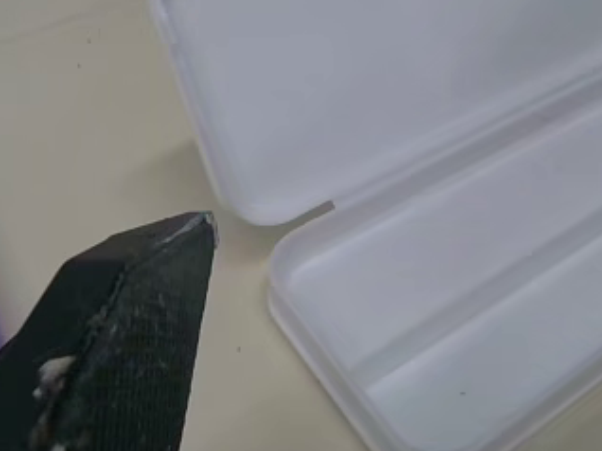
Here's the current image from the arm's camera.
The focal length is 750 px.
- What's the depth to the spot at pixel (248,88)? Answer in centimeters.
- Along the camera's viewing axis, the spot at pixel (248,88) is 22.0 cm out.
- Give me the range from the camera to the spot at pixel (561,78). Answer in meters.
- Measured from the camera, the spot at pixel (561,78) is 0.274 m away.
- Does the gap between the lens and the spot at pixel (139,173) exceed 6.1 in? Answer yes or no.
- yes
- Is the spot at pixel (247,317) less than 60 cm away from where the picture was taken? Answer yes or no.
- yes
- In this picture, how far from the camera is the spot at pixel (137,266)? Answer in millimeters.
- The estimated depth of the spot at pixel (137,266) from the camera is 80 mm.
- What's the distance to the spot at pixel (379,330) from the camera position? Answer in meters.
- From the lens, the spot at pixel (379,330) is about 0.223 m away.
